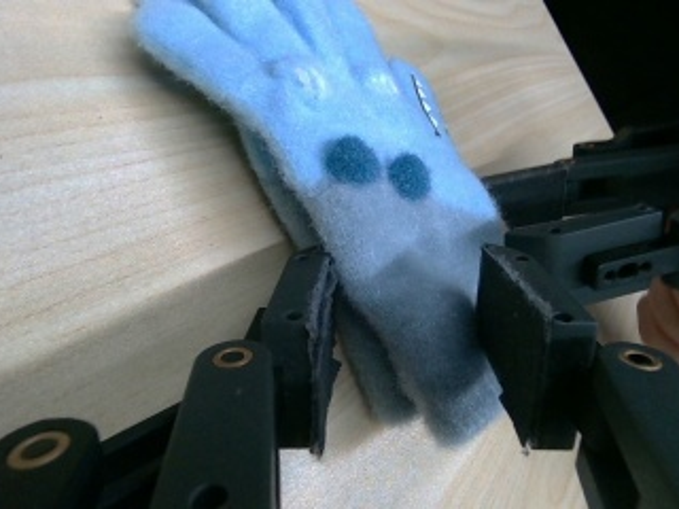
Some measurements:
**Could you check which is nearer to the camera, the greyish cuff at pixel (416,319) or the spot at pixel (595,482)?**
the spot at pixel (595,482)

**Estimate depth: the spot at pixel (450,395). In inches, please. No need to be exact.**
4 inches

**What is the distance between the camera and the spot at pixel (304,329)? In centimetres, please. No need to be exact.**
7 centimetres

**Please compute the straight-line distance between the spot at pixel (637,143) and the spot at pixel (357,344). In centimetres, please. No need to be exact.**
15 centimetres

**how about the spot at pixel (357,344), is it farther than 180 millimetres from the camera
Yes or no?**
no

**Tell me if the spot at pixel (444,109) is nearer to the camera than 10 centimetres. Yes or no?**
no

